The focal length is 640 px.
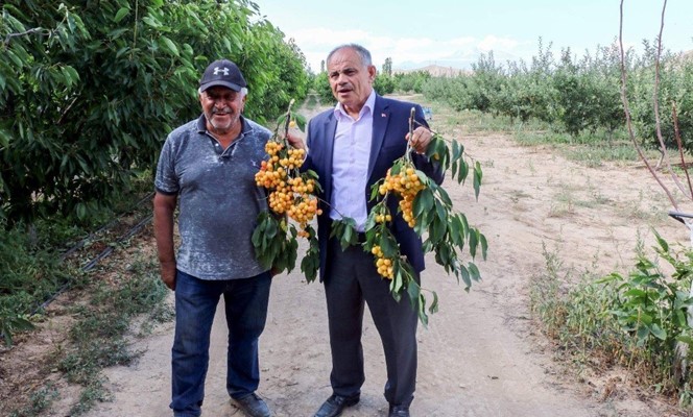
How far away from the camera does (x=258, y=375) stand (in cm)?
334

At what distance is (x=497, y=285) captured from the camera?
559 centimetres

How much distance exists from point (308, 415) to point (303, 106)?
110ft

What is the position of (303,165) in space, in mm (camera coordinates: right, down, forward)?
(-196, -196, 2889)

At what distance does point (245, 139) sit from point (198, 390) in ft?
3.99

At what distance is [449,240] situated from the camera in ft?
8.59

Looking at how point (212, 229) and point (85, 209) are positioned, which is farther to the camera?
point (85, 209)

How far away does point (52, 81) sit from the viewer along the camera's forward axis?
3.51 meters

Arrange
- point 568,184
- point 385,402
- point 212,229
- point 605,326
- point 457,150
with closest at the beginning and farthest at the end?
point 457,150 → point 212,229 → point 385,402 → point 605,326 → point 568,184

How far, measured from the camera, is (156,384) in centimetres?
378

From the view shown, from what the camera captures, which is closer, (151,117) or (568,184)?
(151,117)

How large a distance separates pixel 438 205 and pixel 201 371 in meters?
1.44

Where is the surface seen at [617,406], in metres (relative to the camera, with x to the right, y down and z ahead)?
(1.49, 1.09, 3.51)

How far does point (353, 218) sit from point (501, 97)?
18.9 meters

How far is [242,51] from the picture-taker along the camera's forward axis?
7.29m

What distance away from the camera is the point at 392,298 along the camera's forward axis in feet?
9.55

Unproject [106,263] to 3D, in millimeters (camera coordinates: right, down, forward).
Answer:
(-2291, 524, 6098)

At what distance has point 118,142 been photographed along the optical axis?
453cm

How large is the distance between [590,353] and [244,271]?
2.38 m

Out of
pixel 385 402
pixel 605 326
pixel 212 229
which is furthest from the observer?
pixel 605 326

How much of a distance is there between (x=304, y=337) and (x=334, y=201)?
6.30 ft

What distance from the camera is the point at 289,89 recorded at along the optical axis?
22703 mm
